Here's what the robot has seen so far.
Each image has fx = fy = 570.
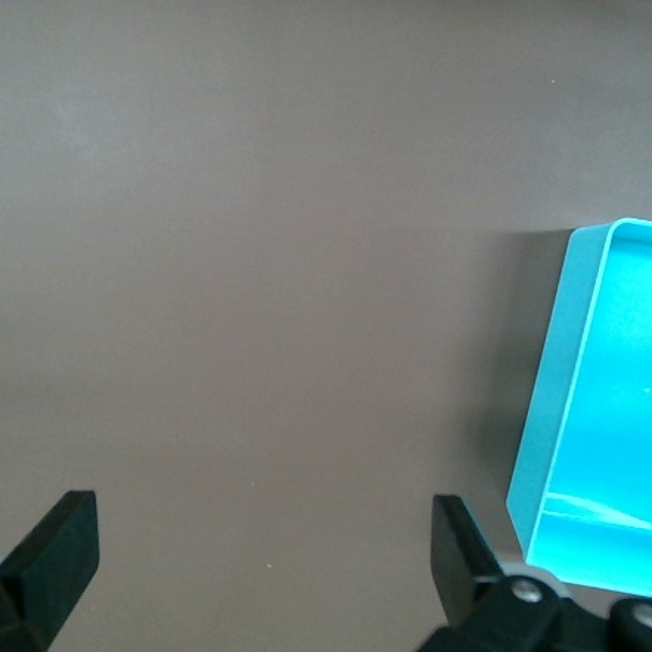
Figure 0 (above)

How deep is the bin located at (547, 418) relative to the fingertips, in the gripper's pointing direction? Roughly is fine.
0.34 metres
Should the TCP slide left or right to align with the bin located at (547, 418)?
right
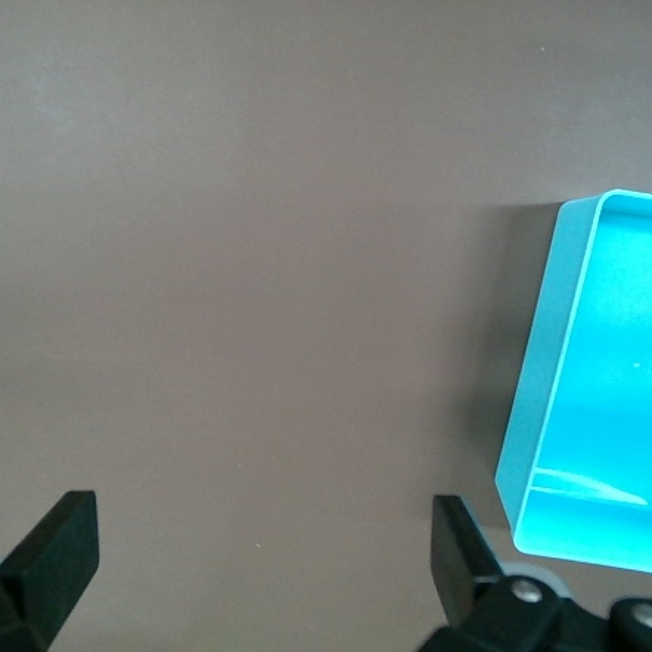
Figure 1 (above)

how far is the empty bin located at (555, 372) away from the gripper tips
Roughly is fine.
0.38 metres
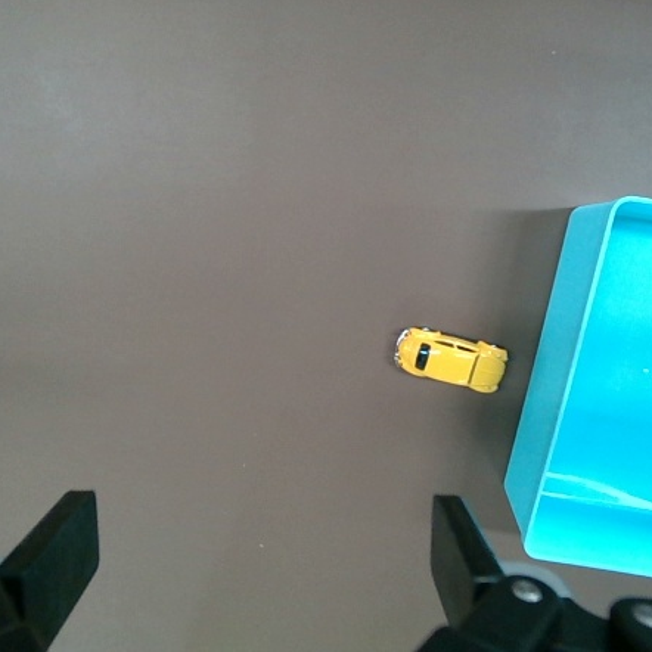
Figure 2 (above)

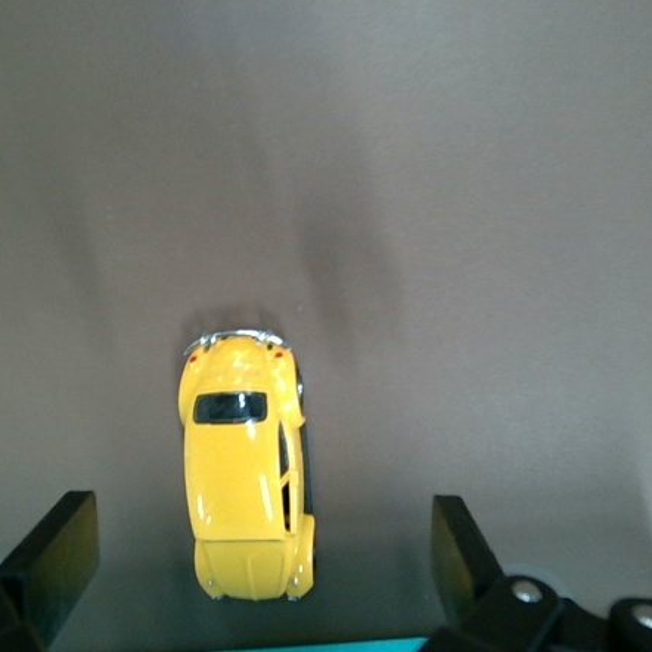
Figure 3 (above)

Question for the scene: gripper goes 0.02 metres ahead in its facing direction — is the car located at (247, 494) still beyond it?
yes
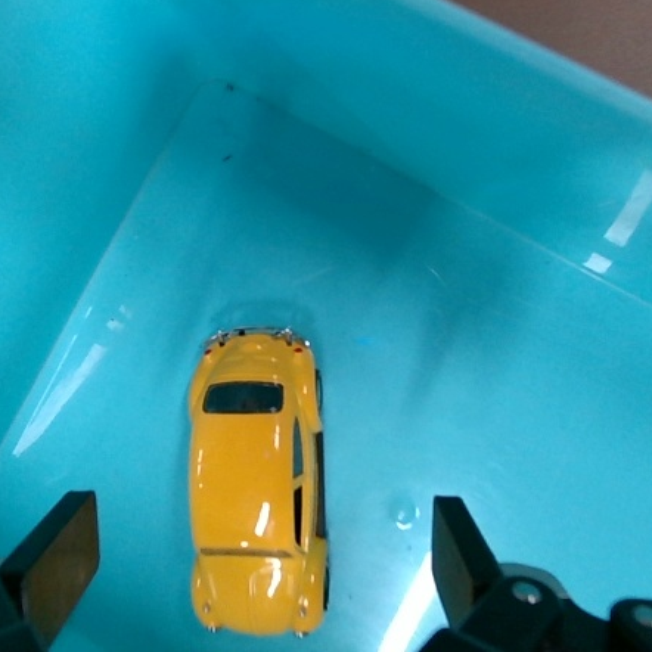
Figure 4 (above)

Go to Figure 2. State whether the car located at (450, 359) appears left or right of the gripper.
right
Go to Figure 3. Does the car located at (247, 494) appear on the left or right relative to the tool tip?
left
